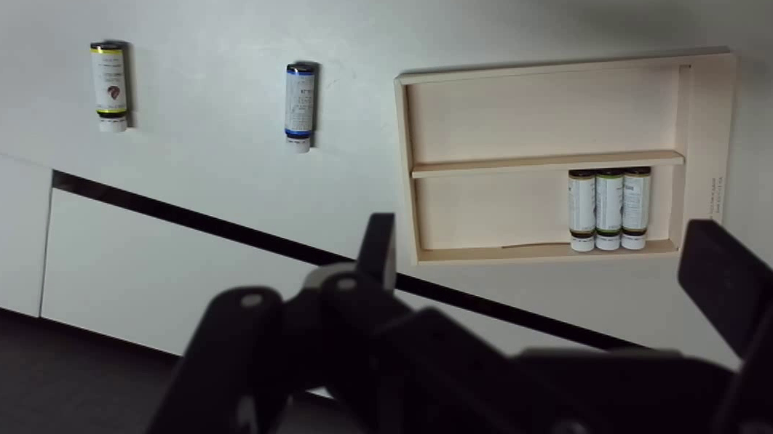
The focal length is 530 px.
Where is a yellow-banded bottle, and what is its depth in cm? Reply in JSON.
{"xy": [109, 80], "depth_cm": 47.2}
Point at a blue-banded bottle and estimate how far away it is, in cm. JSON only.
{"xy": [300, 102], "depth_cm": 47.4}
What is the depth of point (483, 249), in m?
0.528
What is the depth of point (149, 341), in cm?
57.3
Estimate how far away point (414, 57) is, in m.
0.476
